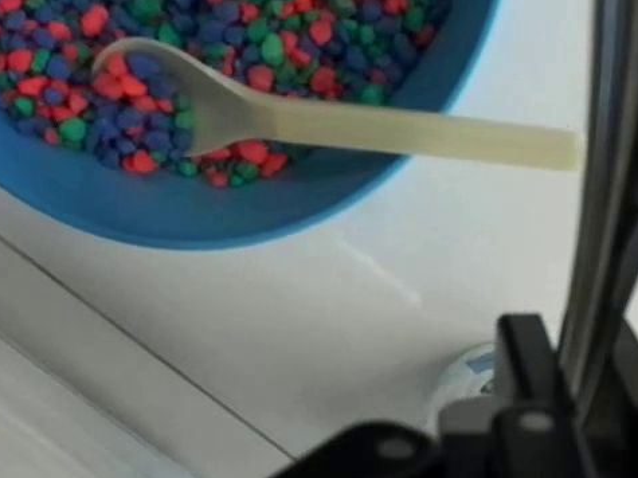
### closer to camera: point 396,179 or point 339,24?
point 339,24

### Point 297,443 — depth? Answer in centimetres.
35.8

### How much distance lies between point 422,313 and point 118,124, point to point? Answer in centimetres.
11.9

### Does point 422,313 fall at a range of less than 72 cm from the camera? (Y/N)
Y

